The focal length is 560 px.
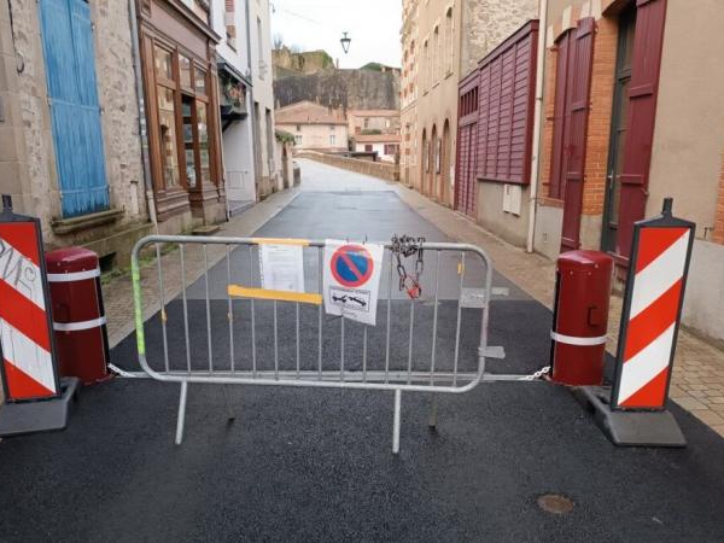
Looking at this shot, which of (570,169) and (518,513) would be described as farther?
(570,169)

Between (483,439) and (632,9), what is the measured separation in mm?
6526

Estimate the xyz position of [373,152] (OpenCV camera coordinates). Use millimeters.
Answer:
(1491, -15969, 74753)

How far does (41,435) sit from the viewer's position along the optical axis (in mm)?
3495

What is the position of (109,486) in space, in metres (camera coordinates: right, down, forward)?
(-1.38, 1.17, 2.97)

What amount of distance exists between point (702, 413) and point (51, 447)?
14.1ft

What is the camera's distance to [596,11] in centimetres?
785

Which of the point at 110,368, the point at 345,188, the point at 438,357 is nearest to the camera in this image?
the point at 110,368

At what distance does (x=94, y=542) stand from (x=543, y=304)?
220 inches

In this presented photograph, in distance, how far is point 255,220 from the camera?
1578 centimetres

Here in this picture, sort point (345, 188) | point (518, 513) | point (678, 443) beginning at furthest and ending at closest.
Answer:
point (345, 188)
point (678, 443)
point (518, 513)

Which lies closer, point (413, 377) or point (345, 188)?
point (413, 377)

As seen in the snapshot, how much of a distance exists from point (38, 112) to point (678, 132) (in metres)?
7.00

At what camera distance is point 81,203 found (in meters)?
7.36

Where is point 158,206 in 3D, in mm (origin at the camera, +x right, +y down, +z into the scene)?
(-3815, -1210, 10263)

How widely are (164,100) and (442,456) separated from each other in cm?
1017

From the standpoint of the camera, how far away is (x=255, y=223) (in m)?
14.9

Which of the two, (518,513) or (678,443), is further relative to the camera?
(678,443)

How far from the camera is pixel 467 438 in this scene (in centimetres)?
357

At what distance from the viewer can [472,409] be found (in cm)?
399

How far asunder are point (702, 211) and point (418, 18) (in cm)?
2393

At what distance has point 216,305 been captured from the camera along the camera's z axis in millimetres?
6682

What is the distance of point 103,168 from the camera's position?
8.09 m
